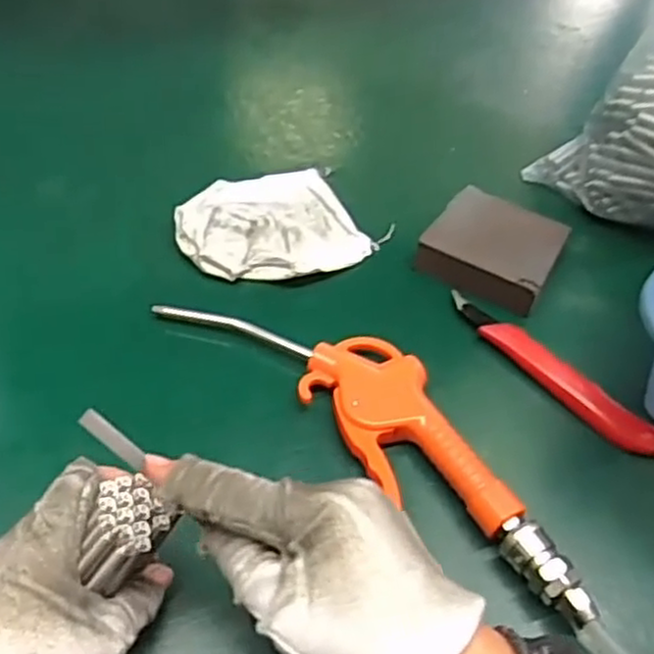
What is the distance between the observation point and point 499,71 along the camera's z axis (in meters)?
0.652

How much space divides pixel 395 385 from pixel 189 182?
21.8 centimetres

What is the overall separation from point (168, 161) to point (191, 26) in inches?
8.67

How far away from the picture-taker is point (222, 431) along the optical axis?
410 millimetres

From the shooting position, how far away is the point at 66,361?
43.3 cm

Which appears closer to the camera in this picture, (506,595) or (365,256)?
(506,595)

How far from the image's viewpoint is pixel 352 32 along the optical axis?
0.687m

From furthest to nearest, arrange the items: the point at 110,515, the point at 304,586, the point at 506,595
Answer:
the point at 506,595 → the point at 110,515 → the point at 304,586

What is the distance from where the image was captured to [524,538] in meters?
0.352

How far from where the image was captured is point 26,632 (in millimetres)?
270

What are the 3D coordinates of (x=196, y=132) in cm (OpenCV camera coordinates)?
(-9.6, -14.3, 55.2)

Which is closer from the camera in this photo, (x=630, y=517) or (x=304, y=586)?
(x=304, y=586)

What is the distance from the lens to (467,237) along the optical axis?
47.3cm

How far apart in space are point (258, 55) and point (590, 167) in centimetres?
29.9

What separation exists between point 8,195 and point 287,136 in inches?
7.98

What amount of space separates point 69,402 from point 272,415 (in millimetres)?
115

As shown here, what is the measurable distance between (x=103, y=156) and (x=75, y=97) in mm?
79

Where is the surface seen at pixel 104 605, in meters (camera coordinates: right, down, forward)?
(-0.088, 0.110, 0.291)

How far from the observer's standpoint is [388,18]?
716 mm

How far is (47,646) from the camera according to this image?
10.68 inches

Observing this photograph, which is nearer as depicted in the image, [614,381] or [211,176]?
[211,176]

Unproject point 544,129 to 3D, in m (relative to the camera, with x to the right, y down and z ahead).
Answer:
(0.178, -0.161, 0.608)

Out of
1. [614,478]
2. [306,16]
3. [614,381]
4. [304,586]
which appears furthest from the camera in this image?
[306,16]
